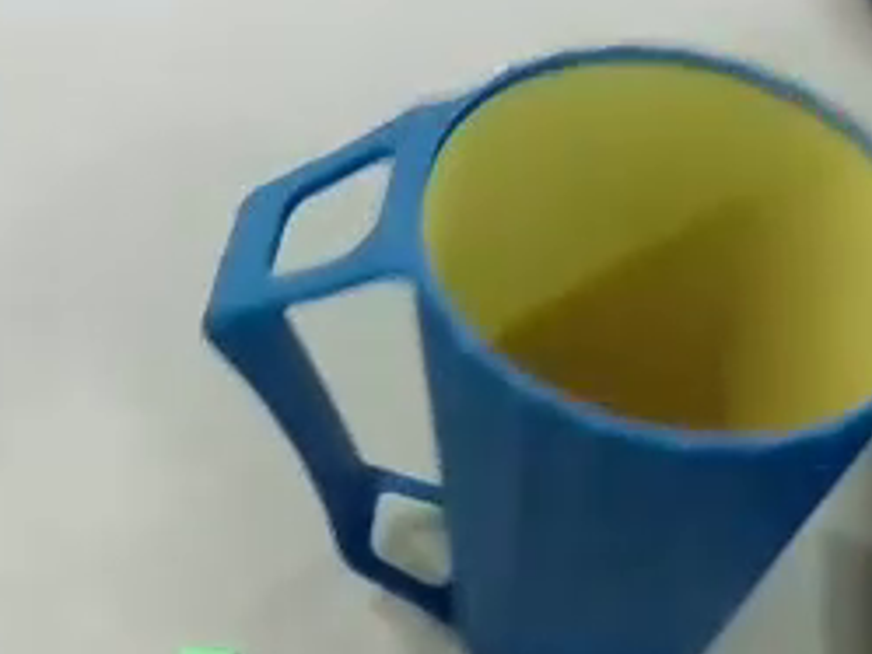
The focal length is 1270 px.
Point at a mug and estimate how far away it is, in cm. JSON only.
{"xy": [677, 281], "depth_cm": 23.1}
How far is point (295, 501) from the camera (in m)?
0.270
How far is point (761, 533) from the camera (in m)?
0.183
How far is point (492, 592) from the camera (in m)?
0.216
